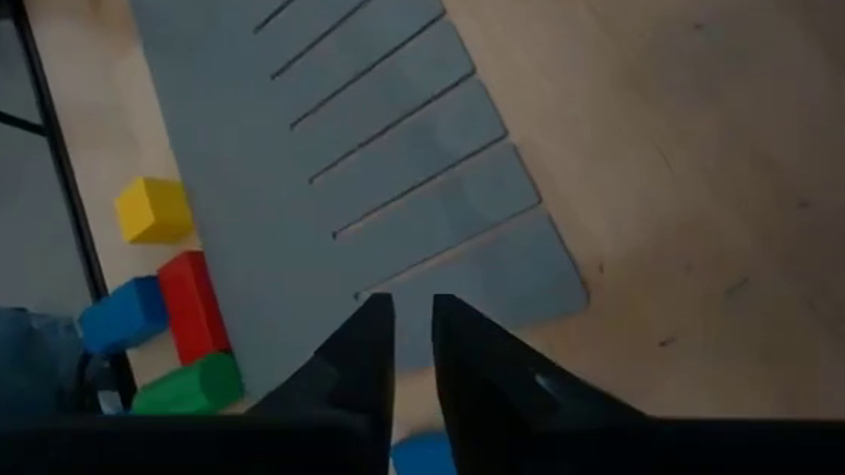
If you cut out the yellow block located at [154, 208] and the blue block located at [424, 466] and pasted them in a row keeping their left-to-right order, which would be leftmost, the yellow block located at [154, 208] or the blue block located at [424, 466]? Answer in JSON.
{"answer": "the yellow block"}
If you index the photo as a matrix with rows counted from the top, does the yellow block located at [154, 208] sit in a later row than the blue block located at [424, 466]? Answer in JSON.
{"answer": "no"}
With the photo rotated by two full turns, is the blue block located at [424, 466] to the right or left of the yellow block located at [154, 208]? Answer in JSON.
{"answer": "right"}
